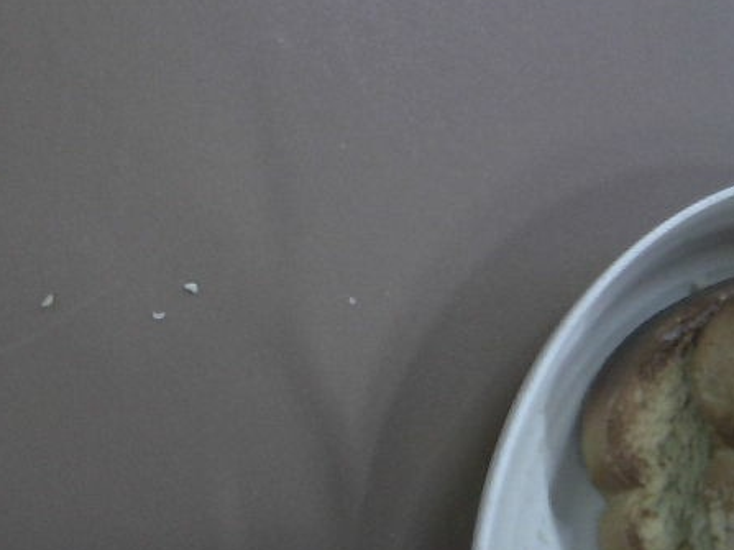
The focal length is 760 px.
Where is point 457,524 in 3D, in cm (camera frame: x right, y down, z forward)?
(2.0, 5.6, 17.1)

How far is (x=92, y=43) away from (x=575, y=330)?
0.398 ft

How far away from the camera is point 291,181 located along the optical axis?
17.4 cm

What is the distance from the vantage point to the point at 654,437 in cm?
16.4

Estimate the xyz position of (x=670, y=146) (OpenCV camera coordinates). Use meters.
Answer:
(0.080, -0.034, 0.201)

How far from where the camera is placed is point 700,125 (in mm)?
205

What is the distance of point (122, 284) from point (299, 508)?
0.199ft

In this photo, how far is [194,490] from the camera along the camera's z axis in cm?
15.9

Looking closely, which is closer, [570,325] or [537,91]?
[570,325]

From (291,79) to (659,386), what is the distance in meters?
0.108

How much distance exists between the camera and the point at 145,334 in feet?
0.528

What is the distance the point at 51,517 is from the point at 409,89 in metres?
0.123

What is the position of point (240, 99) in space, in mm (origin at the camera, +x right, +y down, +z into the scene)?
(-29, -40, 174)

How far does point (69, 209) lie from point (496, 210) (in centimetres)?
9.7

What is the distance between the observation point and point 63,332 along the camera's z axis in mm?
157

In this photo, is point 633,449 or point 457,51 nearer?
point 633,449

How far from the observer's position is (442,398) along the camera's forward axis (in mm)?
175

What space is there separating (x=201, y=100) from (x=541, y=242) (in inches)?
3.42

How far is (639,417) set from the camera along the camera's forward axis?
0.164m

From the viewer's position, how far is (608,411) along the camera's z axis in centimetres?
16.5
